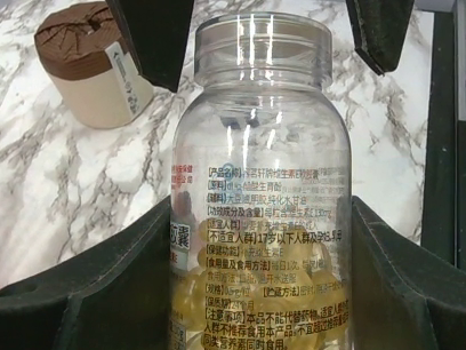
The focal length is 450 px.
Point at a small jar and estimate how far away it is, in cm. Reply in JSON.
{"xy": [262, 323], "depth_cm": 10.2}
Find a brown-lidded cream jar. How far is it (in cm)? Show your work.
Location: (87, 60)
Endpoints: (61, 10), (123, 123)
Apparent span = sqrt((123 - 61)**2 + (123 - 10)**2) = 129 px
Physical span ~ 14.7 cm
Depth = focal length * physical span / apparent span = 450 * 14.7 / 129 = 51.3 cm
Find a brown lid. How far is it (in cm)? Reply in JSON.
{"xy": [73, 37], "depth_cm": 48.7}
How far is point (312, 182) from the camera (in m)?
0.107
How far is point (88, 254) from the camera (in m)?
0.096
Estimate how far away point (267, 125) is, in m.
0.107
